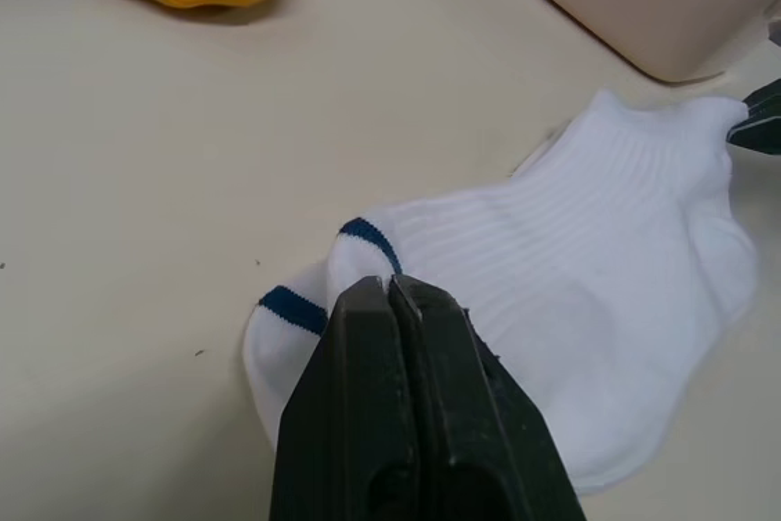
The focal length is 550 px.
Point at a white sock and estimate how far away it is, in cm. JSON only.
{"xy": [601, 269], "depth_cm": 16.5}
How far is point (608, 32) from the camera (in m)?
0.34
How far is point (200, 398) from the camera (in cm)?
10.8
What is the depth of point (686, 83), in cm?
35.2
